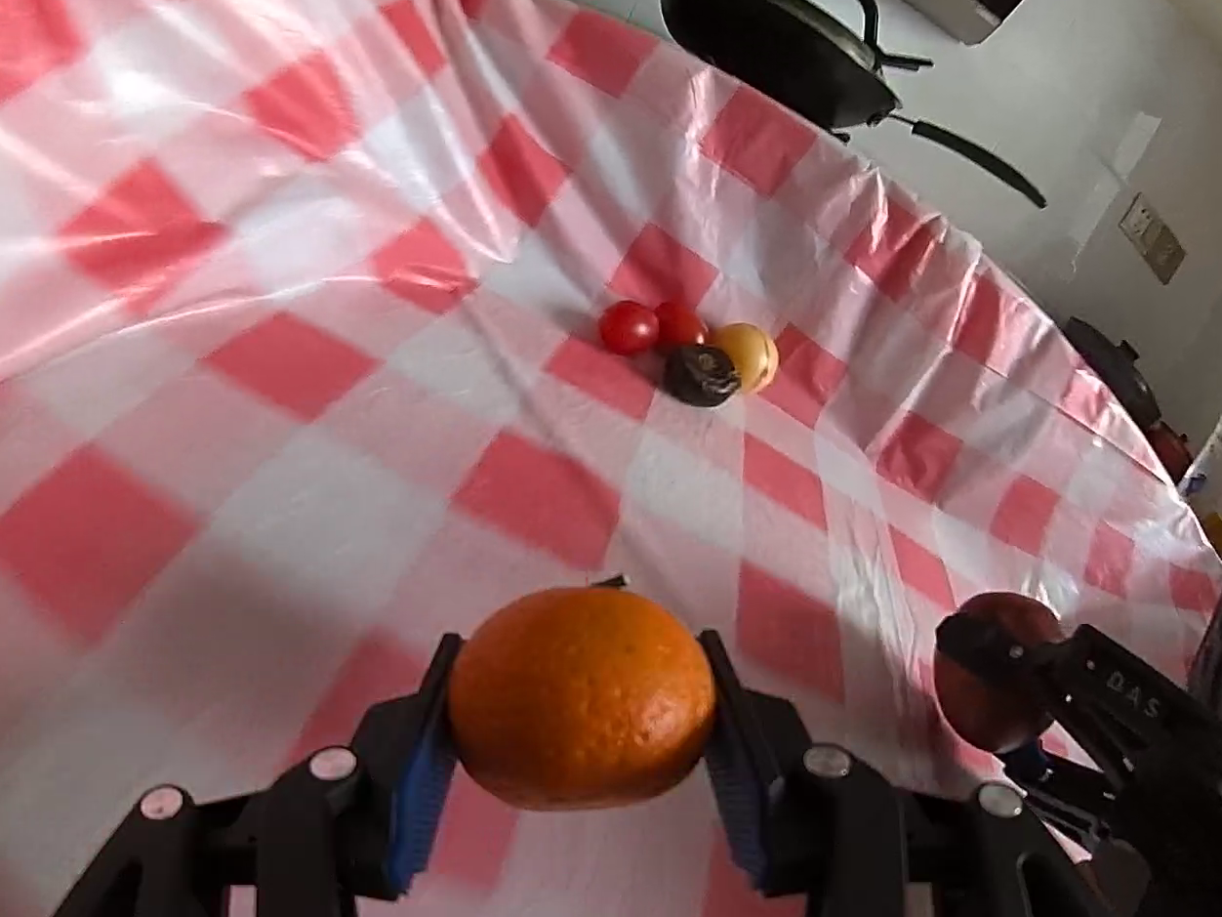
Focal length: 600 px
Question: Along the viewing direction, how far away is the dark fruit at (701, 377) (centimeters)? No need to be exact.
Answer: Approx. 32 centimeters.

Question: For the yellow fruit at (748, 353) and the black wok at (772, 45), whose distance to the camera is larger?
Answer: The black wok.

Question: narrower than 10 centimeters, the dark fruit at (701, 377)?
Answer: Yes.

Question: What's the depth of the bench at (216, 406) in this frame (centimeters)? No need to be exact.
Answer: Approx. 18 centimeters.

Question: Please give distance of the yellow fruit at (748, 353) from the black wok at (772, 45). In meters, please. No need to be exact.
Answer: Approx. 0.39 meters.

